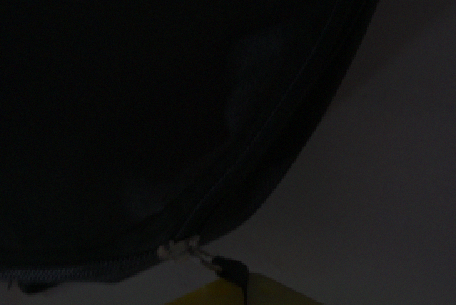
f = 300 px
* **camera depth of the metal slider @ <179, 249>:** 111 millimeters
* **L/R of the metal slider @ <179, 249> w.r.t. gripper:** Left
